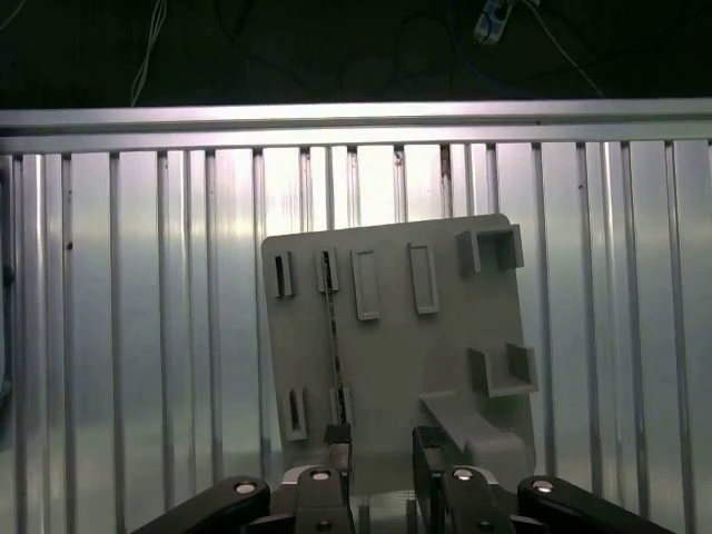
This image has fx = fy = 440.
Operator: Can you tell how far the spot at x=475, y=60 is from the camera (centimeters)? Reply in plain English.
Robot: The camera is 120.8 cm from the spot at x=475, y=60.
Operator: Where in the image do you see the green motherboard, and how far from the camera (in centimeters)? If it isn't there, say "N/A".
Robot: N/A
Operator: Which one is farther, camera-wise: the spot at x=318, y=480 or the ribbed table seen at x=146, y=333? Reply in plain English. If it isn't there, say "N/A".
Robot: I think the ribbed table seen at x=146, y=333.
Operator: What's the range from the camera to the spot at x=551, y=399 (centimeters)? Reply in plain English.
Robot: Its depth is about 37.0 cm.
